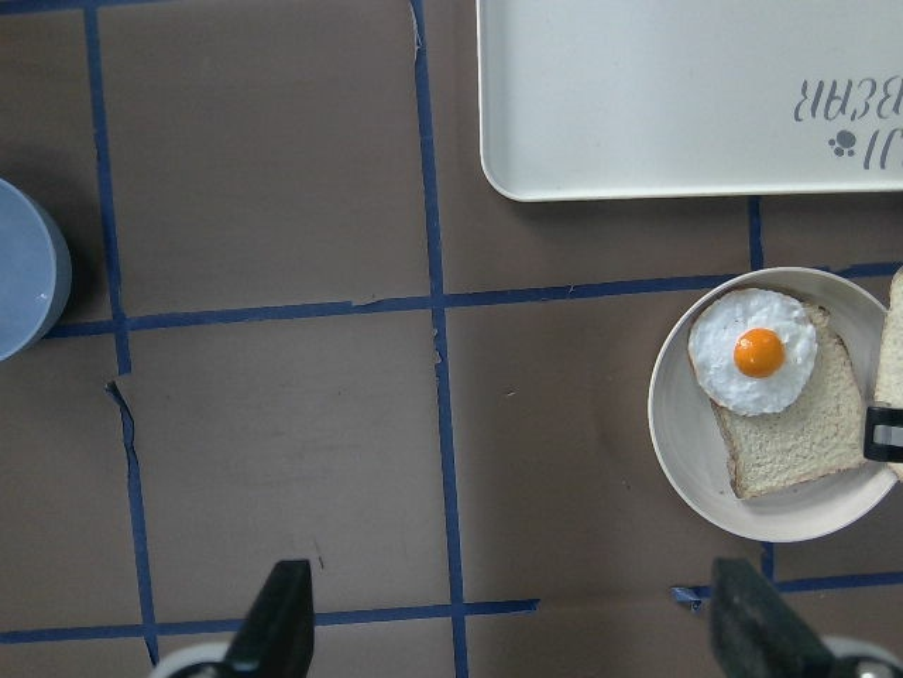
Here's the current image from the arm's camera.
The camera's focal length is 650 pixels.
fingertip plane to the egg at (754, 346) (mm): 299
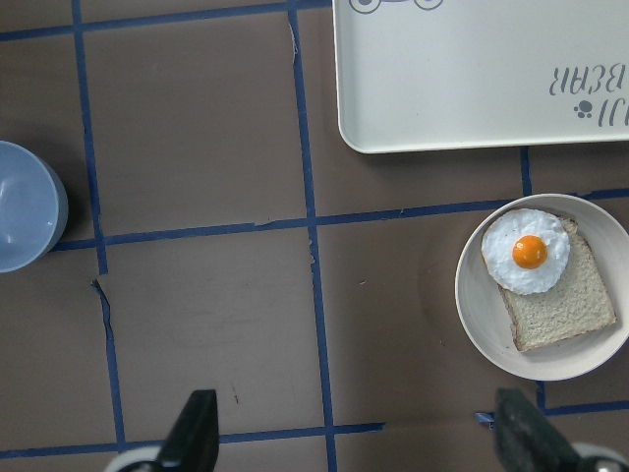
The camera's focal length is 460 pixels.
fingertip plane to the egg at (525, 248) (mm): 313
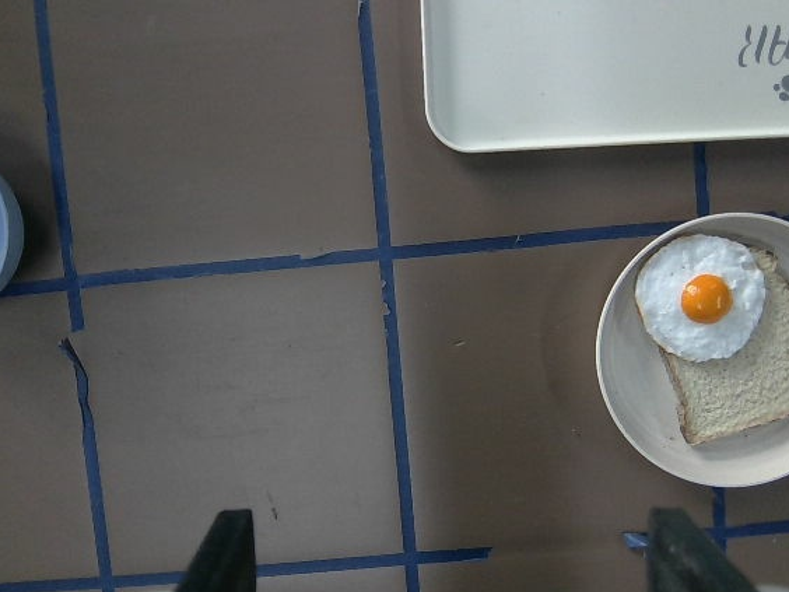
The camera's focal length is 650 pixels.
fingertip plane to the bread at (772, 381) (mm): 309
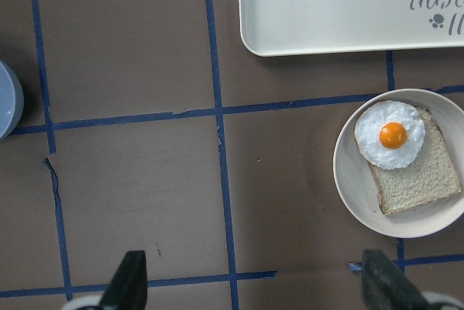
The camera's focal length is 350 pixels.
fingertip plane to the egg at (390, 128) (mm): 303
